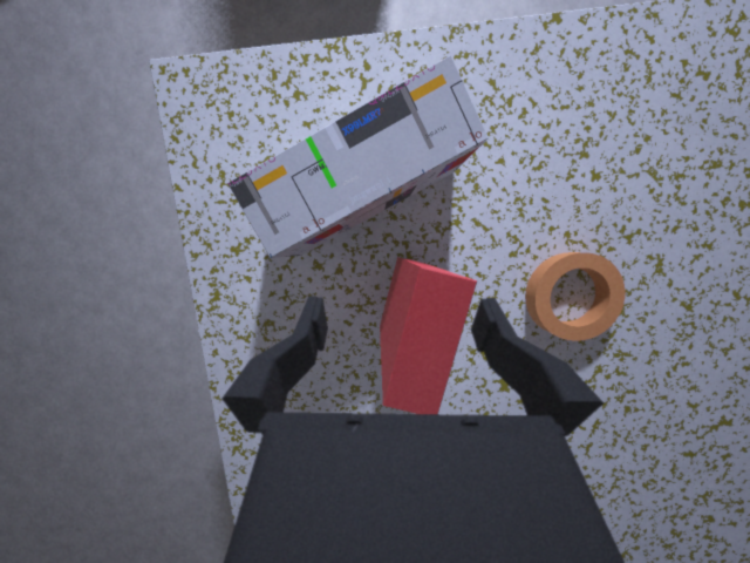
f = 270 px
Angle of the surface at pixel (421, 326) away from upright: 90°
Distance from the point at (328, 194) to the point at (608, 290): 14.4 inches
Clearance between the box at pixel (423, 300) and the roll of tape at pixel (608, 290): 5.6 inches
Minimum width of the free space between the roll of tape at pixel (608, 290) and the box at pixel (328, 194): 6.6 inches
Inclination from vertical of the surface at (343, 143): 90°
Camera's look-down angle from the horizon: 83°
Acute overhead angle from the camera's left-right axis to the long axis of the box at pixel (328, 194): 28°
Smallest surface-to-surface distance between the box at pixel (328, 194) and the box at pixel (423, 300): 2.4 inches
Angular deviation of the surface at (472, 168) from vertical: 90°
